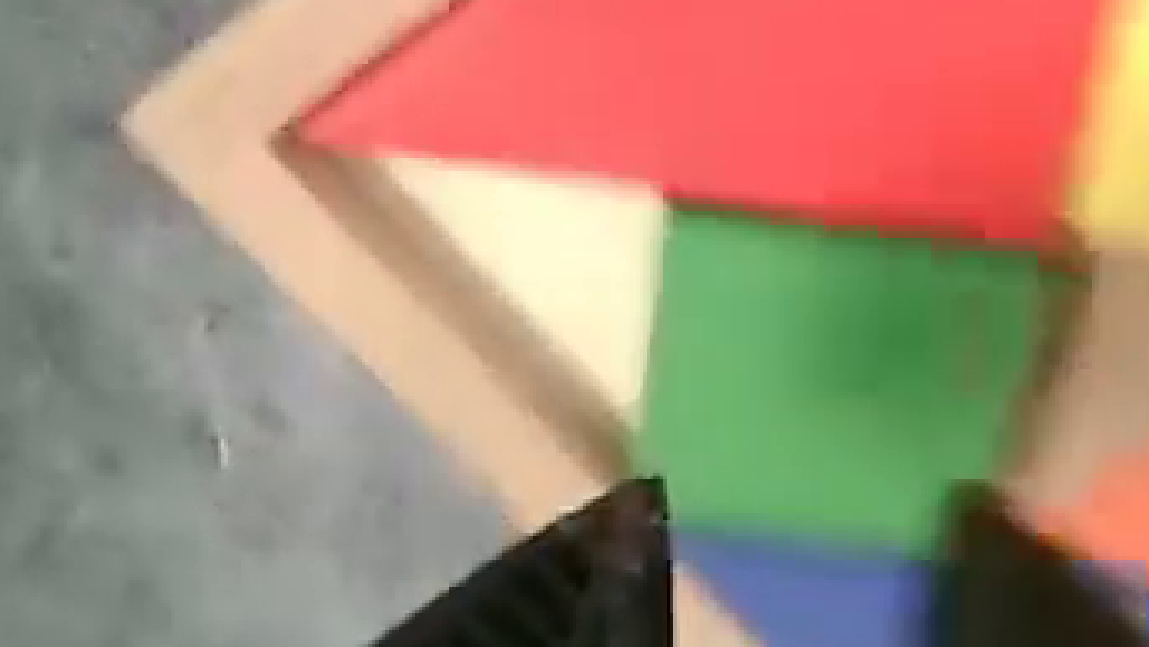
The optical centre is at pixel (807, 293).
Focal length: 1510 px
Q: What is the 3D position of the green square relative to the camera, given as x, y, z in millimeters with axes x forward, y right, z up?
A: (149, 4, -8)
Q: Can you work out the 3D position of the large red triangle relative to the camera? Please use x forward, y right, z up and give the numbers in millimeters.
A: (134, 2, 25)
